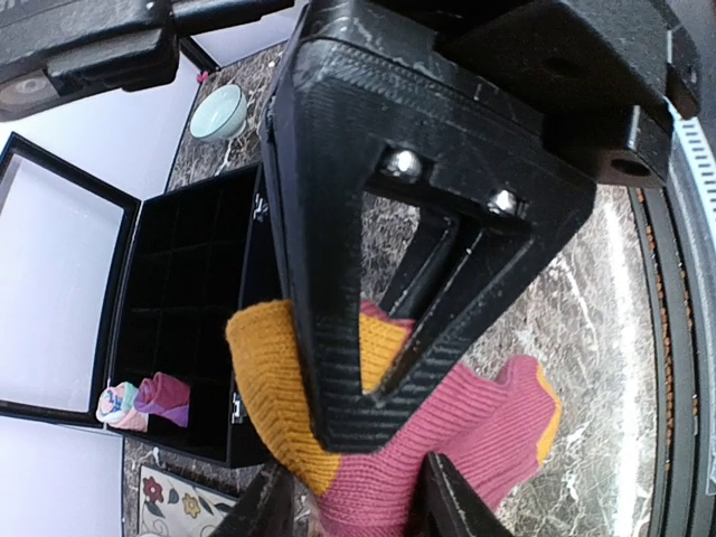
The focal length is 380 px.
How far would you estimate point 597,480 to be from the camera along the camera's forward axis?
0.854 ft

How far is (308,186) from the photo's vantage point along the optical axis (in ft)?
0.193

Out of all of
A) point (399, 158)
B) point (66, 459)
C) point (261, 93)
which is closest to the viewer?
point (399, 158)

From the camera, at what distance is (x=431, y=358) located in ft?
0.254

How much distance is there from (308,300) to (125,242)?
564 millimetres

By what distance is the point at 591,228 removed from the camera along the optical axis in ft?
1.098

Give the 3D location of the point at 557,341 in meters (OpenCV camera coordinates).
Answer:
(0.195, 0.067, 0.319)

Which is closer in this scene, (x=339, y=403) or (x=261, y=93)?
(x=339, y=403)

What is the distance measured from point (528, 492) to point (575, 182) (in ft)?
1.080

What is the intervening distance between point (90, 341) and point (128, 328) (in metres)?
0.065

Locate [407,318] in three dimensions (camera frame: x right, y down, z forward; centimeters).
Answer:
(1.3, 1.1, 8.5)

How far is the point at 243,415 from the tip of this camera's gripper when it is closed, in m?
0.299

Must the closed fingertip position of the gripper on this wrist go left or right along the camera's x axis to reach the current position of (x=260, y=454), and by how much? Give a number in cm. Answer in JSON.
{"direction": "left", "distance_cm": 9.9}

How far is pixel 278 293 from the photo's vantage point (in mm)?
449

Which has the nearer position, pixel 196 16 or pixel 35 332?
pixel 196 16

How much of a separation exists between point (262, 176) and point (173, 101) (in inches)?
18.05

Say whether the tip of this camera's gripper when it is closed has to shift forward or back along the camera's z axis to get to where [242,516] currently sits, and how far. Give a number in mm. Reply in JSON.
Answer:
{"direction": "back", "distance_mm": 30}

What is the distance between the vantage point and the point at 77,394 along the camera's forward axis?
0.427 meters

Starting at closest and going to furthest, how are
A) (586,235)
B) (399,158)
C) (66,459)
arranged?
(399,158) → (586,235) → (66,459)

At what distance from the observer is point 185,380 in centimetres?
42.6

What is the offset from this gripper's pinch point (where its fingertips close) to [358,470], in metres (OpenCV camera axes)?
(0.000, -0.007, -0.011)

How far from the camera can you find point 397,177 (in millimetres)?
62

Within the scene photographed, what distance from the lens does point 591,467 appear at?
26.8 cm

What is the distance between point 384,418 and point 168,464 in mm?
524

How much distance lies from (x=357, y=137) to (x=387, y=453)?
70mm

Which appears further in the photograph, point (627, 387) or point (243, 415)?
point (243, 415)

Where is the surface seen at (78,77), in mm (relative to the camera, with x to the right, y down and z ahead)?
(-57, -41, 60)
